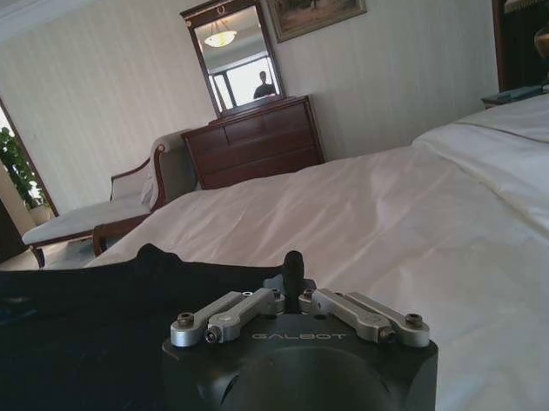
What's the depth to the point at (126, 33) (m)? Round it. Number only. 3.3
What's the depth to the point at (215, 196) (m)? Round it. Number only. 1.4
What's the depth to the point at (187, 147) (m)? Round it. Number only. 3.1
What's the depth to the point at (36, 235) (m)? Round it. Number only. 3.3
What's the depth to the point at (214, 105) (m)? Round it. Number only. 3.3
What's the depth to the point at (529, 336) (m)? Round it. Number only. 0.4
I want to know how far the point at (497, 91) is from the camera. Answer in m. Round it. Number only. 2.9
Taking depth into account, what's the distance between the point at (215, 196) and the point at (497, 91) (m)? Round it. Number only. 2.8
